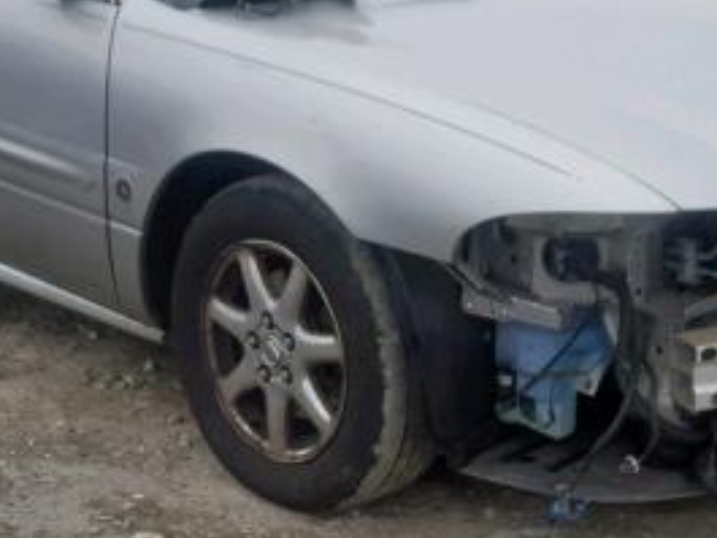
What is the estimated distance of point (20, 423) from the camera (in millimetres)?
4270

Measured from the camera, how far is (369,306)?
3338mm

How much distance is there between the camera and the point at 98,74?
12.7ft

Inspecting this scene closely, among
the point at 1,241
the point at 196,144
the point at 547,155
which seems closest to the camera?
the point at 547,155

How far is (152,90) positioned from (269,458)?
0.84 m

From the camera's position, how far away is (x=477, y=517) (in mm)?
3700

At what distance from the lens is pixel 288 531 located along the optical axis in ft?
12.0

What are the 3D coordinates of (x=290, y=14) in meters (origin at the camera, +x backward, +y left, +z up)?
(-3.74, 0.15, 0.56)

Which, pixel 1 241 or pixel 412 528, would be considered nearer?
pixel 412 528

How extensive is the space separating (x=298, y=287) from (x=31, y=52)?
3.38 ft

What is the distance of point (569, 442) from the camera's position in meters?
3.48

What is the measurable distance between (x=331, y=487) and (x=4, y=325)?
5.50ft

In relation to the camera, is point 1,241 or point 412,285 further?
point 1,241

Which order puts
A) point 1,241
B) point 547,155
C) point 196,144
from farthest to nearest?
point 1,241 > point 196,144 > point 547,155

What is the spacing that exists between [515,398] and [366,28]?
88 centimetres

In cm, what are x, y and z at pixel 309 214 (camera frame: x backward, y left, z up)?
(-342, 10, 11)

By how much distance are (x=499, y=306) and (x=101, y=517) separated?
109cm

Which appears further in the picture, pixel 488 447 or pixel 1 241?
pixel 1 241

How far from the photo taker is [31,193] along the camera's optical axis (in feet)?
13.6

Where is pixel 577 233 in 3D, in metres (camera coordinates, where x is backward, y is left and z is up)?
(-3.17, -0.41, 0.07)

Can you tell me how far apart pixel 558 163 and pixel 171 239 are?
1167mm

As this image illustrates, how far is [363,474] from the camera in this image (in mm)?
3483

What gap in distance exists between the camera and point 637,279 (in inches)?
126
